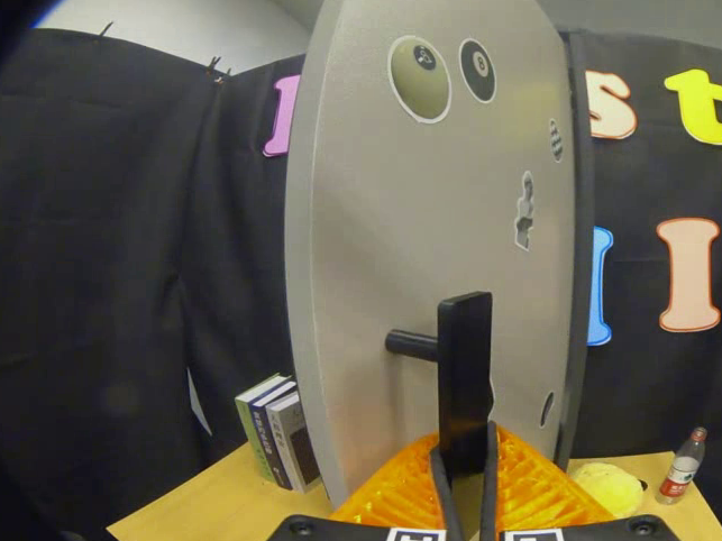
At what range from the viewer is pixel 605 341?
664 mm

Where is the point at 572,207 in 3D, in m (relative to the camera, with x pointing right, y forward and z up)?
(0.212, 0.328, 0.079)

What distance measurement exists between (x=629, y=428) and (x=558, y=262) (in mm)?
723

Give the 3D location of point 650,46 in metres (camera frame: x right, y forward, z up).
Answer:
(0.638, 0.534, 0.679)

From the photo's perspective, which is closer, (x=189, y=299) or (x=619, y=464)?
(x=619, y=464)

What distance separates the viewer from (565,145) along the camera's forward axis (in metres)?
0.311

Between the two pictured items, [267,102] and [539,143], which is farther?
[267,102]

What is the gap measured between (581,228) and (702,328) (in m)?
0.585

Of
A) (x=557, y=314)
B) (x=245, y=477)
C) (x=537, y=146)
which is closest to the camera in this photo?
(x=537, y=146)

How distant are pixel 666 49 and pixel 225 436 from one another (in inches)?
72.88

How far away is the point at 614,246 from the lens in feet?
2.113

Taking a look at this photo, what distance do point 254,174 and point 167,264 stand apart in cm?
40.8

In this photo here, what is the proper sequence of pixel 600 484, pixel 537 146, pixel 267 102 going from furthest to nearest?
pixel 267 102, pixel 600 484, pixel 537 146

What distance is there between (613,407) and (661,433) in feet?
0.579

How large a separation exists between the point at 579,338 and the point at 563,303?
71mm

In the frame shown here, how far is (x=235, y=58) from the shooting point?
139.6cm

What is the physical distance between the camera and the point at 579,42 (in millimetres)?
315

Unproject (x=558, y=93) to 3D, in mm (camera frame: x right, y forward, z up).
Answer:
(183, 295, 213)

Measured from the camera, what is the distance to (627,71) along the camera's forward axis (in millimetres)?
582

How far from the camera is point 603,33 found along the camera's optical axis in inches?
23.32

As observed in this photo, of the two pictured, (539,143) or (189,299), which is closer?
(539,143)

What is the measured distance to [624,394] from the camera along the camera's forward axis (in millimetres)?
645

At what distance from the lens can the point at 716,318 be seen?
20.54 inches
